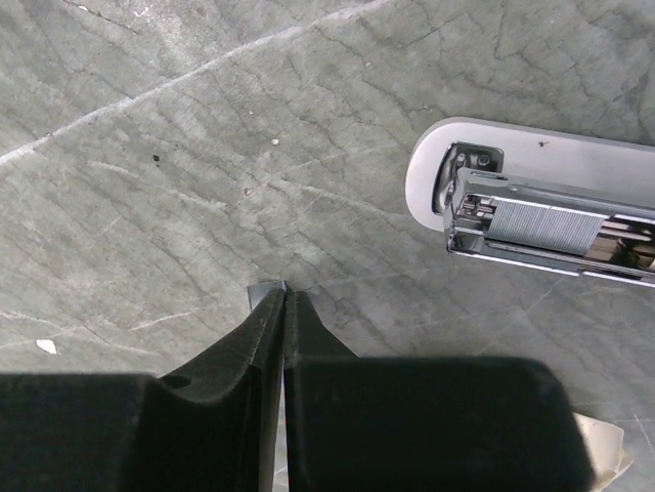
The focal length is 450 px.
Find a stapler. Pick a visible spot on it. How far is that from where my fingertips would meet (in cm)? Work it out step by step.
Where the fingertips would meet: pixel (286, 299), depth ≈ 14.9 cm
Stapler: pixel (568, 204), depth ≈ 9.2 cm
Ahead = object depth − fingertip depth = 9.2 − 14.9 = -5.7 cm
Right of the fingertips ≈ 6.1 cm
Down from the fingertips ≈ -2.7 cm
Distance = √(ahead² + right² + down²) = √((-5.7)² + 6.1² + (-2.7)²) = 8.8 cm
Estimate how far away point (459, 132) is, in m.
0.106
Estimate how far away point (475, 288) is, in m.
0.137
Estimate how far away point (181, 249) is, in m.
0.153
